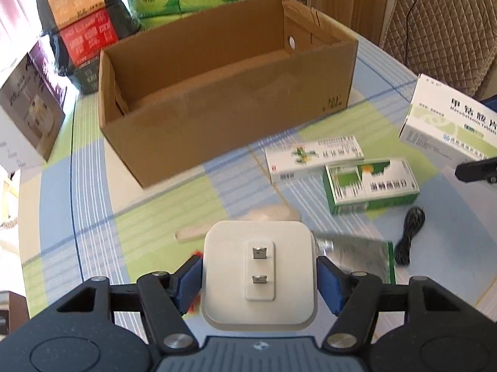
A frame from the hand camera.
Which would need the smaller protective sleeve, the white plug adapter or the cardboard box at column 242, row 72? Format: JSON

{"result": "the white plug adapter"}

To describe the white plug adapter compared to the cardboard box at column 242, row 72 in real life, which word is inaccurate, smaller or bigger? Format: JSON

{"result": "bigger"}

